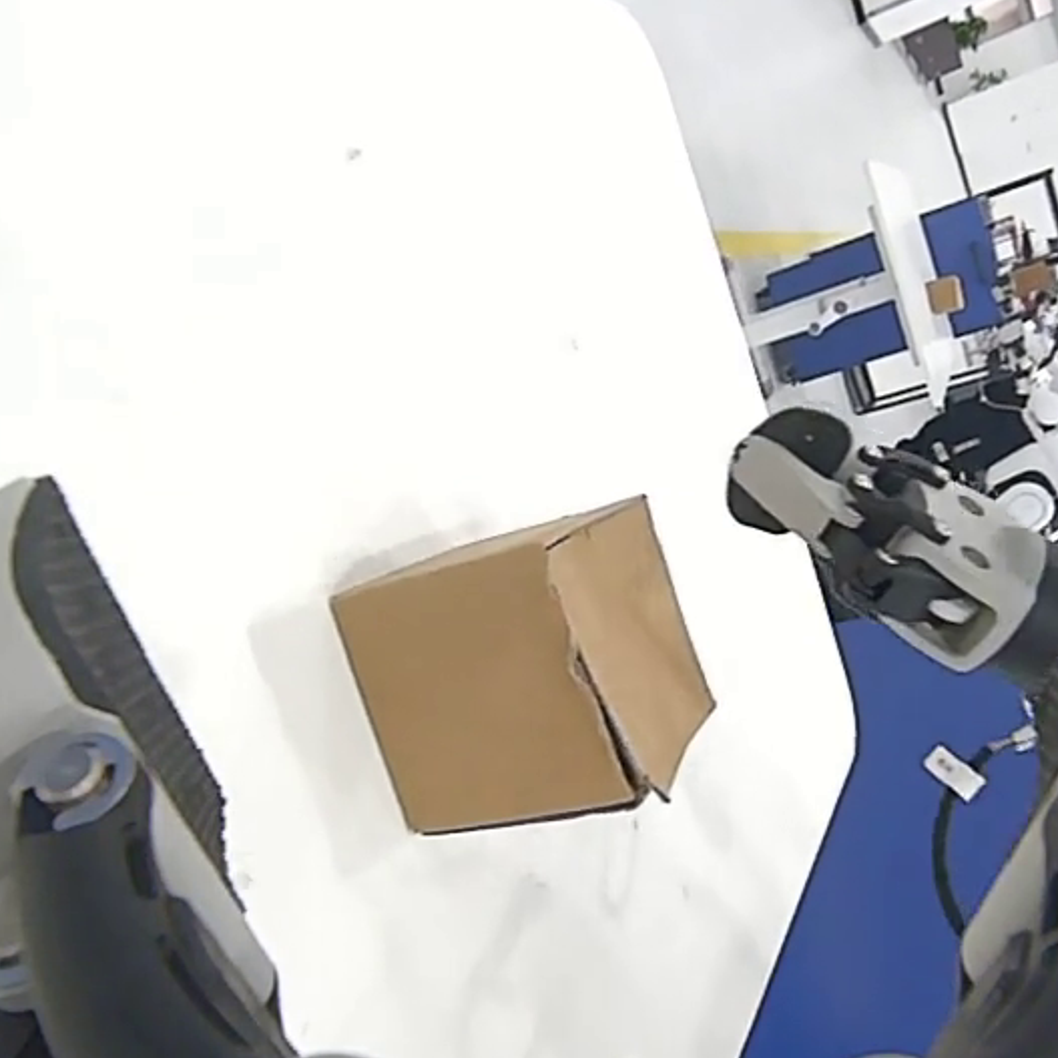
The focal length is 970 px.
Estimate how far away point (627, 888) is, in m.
0.420
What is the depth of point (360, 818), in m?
0.292
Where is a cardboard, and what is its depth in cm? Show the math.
Location: (531, 675)
Opposite edges: (484, 541), (574, 814)
Size in the image = √((574 − 484)² + (814 − 541)²) = 287 px
Physical size ≈ 8.1 cm
Distance = focal length × physical size / size in the image = 970 × 8.1 / 287 = 27.4 cm
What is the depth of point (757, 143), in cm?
378.4
